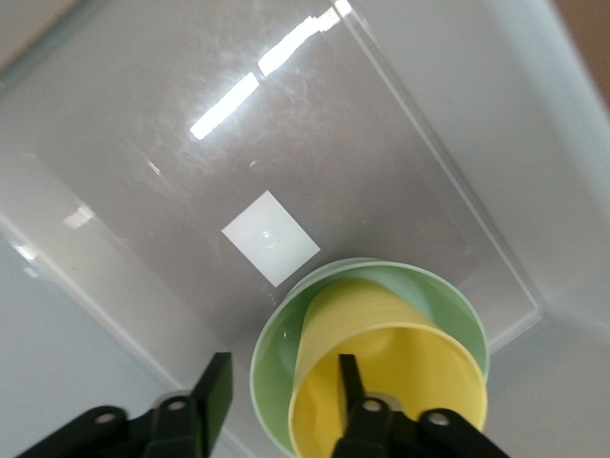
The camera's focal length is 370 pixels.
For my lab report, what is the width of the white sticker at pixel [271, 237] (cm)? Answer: Around 4.5 centimeters across.
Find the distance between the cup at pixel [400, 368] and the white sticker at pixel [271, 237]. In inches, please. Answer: About 4.0 inches, straight-line.
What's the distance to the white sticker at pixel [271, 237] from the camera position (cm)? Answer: Its depth is about 20.9 centimeters.
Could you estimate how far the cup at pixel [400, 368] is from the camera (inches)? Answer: I'd estimate 7.9 inches.
